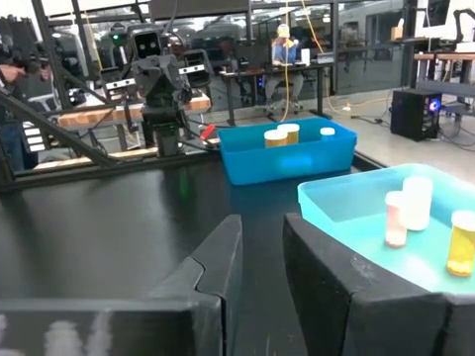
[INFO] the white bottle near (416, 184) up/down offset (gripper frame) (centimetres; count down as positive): 9
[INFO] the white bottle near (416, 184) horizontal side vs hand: right
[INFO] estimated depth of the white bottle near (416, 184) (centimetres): 39
